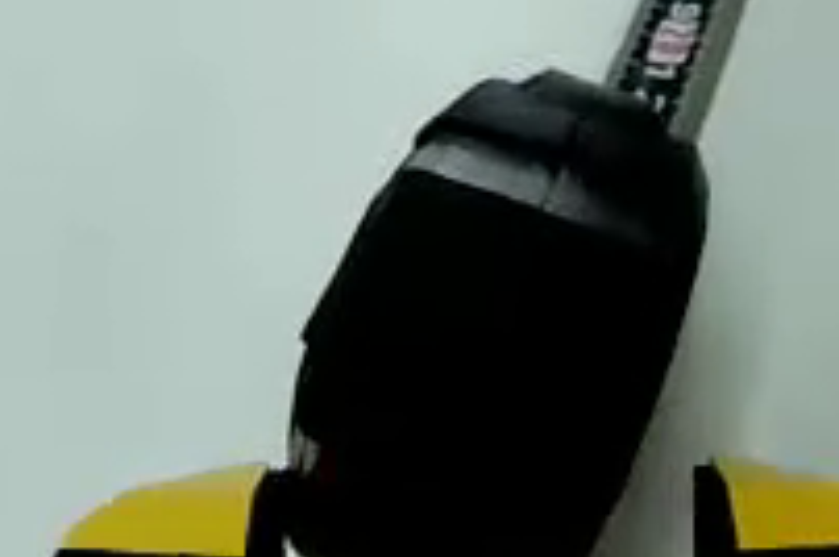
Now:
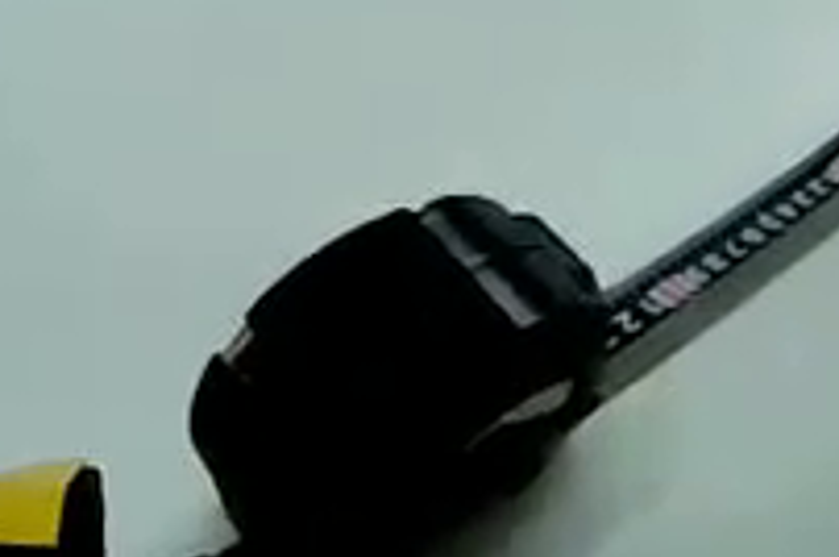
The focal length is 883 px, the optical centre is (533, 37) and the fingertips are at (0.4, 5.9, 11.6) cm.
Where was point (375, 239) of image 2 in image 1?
[405, 225]
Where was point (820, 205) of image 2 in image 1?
out of view
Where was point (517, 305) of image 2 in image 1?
[615, 214]
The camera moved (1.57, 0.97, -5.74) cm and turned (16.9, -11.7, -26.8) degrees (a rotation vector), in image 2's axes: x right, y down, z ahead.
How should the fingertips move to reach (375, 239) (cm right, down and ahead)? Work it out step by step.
Same point in image 1: (405, 225)
Lens distortion: small
With the camera's turn undone = (405, 225) rotated by (-16.9, 11.7, 26.8) degrees = (436, 463)
Disparity in y = 463 - 239 = 224 px
Pixels from centre = 463 - 37 = 426 px
Depth = (focal length × move down - pixels from centre × move ahead) / disparity = (883 × 0.97 - 426 × (-5.74)) / 224 = (856.51 - (-2445.24)) / 224 = 3301.75 / 224 = 14.7 cm
Right of the camera = (x - centre x) × depth / focal length = (375 - 533) × 14.7 / 883 = -2.6 cm
Down from the camera = (y - centre y) × depth / focal length = (239 - 37) × 14.7 / 883 = 3.4 cm
Offset = (right, down, depth) - fingertips = (-2.6, 3.4, 14.7) - (0.4, 5.9, 11.6) = (-3.0, -2.5, 3.1) cm
Would closing now pinch that exact spot? no
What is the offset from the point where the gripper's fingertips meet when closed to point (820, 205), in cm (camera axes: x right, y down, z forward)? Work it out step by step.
Same point in image 1: out of view, so can't triangulate
Estimated depth ≈ 29.7 cm
Right of the camera ≈ 10.2 cm
Down from the camera ≈ 6.0 cm
Offset = (right, down, depth) - fingertips = (10.2, 6.0, 29.7) - (0.4, 5.9, 11.6) = (9.8, 0.1, 18.1) cm
Would closing now pinch that exact spot? no
